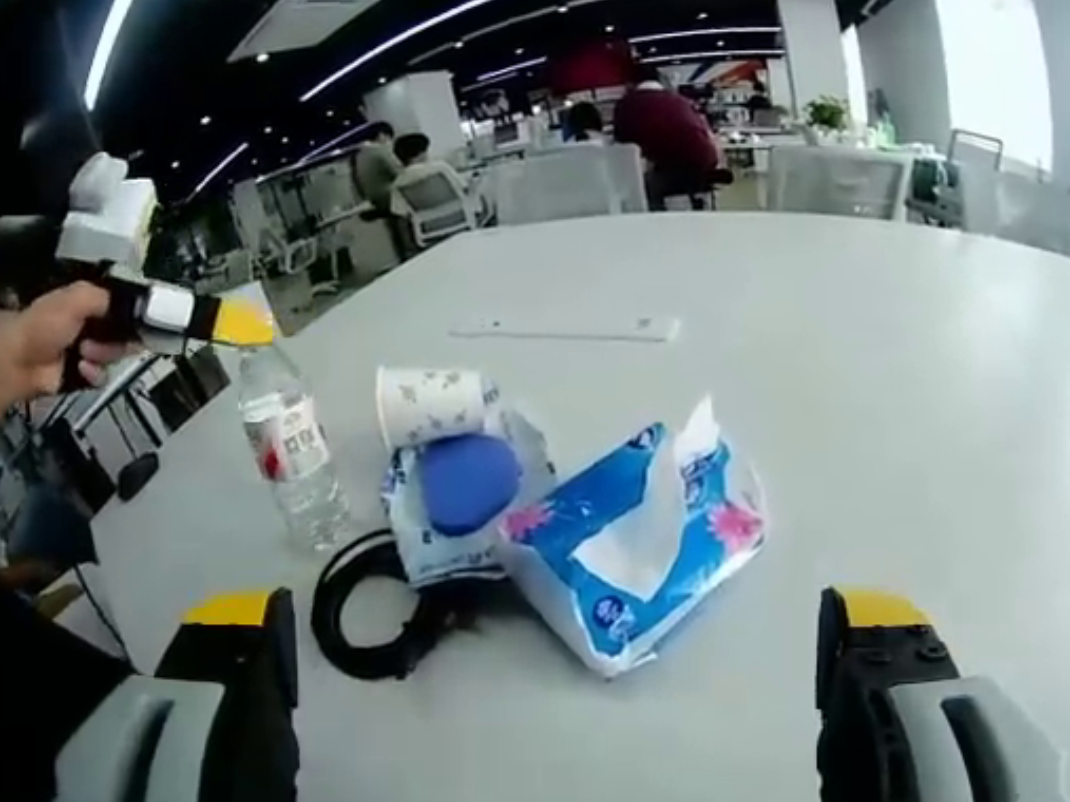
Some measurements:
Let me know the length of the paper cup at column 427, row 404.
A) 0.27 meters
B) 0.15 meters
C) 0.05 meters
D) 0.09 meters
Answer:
D
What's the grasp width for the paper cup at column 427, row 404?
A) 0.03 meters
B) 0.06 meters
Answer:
B
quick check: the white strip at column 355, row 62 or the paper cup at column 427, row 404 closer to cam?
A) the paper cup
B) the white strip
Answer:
A
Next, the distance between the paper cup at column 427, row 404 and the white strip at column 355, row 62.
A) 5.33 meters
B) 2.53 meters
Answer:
A
